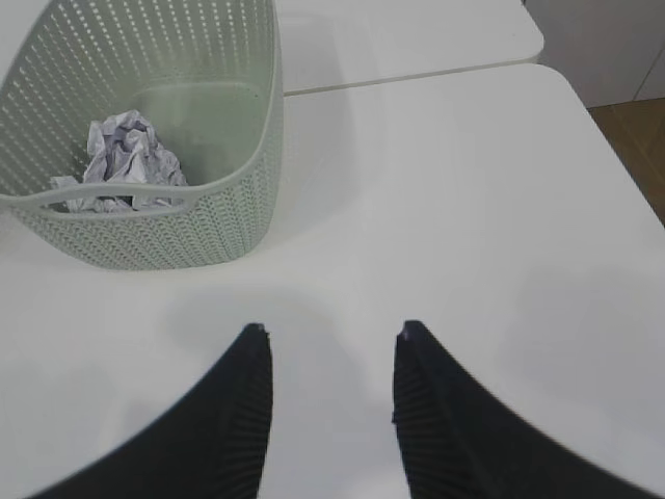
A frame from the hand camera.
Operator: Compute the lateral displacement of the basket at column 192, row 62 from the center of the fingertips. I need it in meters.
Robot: 0.104 meters left
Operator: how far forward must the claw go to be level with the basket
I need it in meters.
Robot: 0.333 meters
